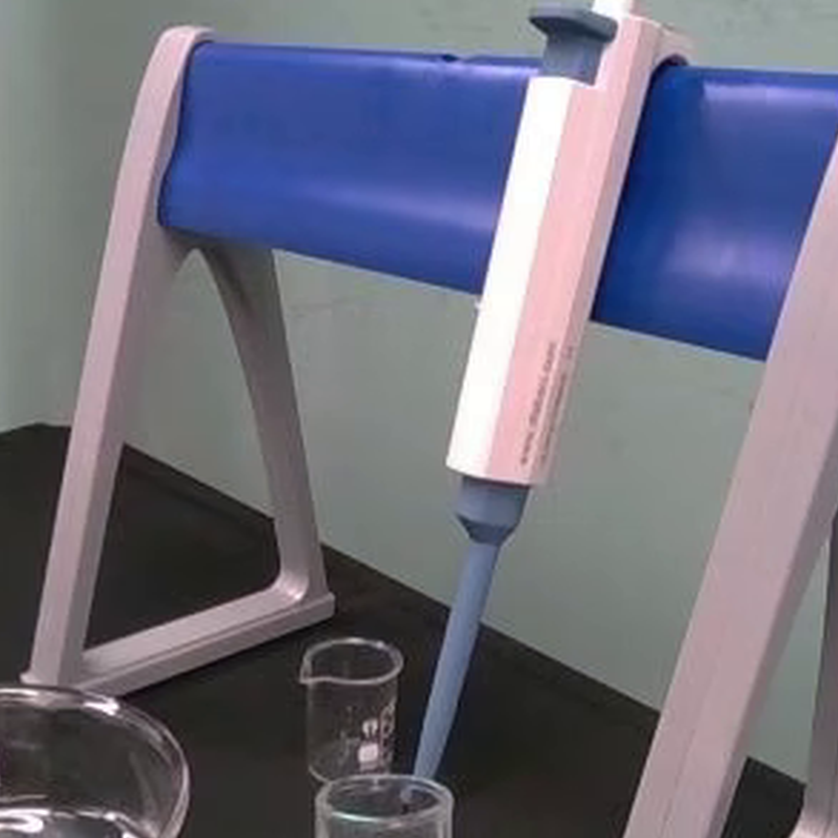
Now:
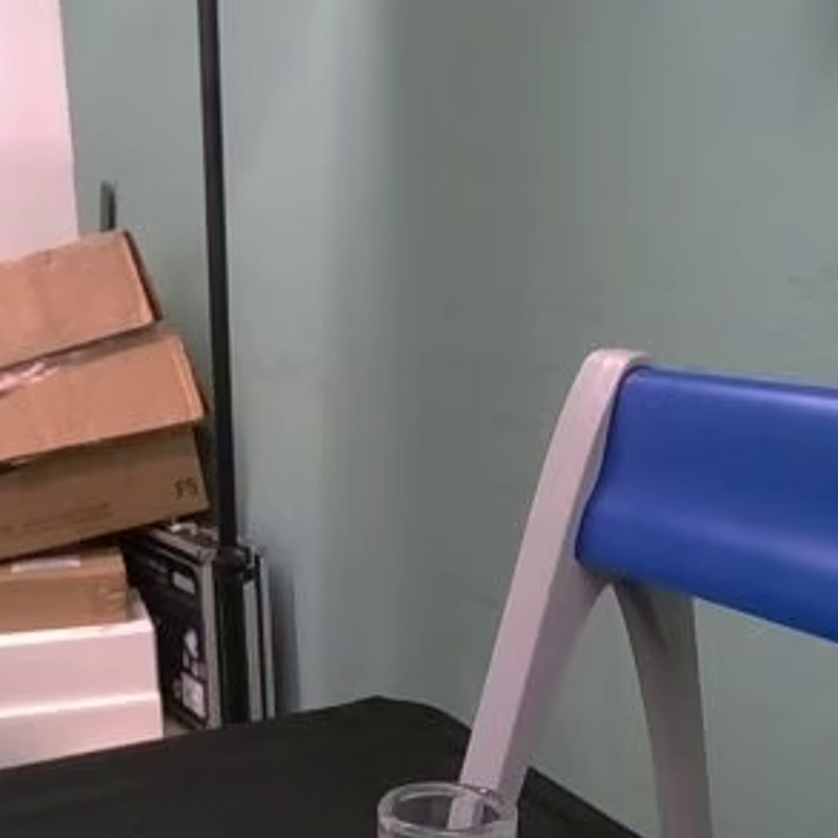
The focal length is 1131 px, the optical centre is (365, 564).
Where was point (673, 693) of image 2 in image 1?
[264, 356]
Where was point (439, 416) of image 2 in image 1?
[103, 159]
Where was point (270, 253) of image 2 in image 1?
out of view
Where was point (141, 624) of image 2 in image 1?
out of view
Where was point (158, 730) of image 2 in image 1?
out of view
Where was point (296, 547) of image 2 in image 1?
out of view
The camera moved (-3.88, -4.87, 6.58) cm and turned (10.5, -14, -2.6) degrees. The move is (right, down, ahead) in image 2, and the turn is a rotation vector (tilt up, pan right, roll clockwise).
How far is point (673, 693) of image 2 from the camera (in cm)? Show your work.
Match in image 1: (264, 356)
Lens distortion: small
Without the rotation = (264, 356) rotated by (-10.5, 14, 2.6) degrees = (547, 568)
Parallax in x = 547 - 673 = -126 px
Pixels from centre = 547 - 365 = 182 px
Depth = (focal length * move right - pixels from centre * move ahead) / parallax = (1131 * (-3.88) - 182 * 6.58) / (-126) = (-4388.28 - 1197.56) / (-126) = -5585.84 / (-126) = 44.3 cm
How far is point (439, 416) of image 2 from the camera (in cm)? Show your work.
Match in image 1: (103, 159)
Lens distortion: small
Without the rotation = (103, 159) rotated by (-10.5, 14, 2.6) degrees = (403, 384)
Parallax in x = 403 - 439 = -36 px
Pixels from centre = 403 - 365 = 38 px
Depth = (focal length * move right - pixels from centre * move ahead) / parallax = (1131 * (-3.88) - 38 * 6.58) / (-36) = (-4388.28 - 250.04) / (-36) = -4638.32 / (-36) = 128.8 cm
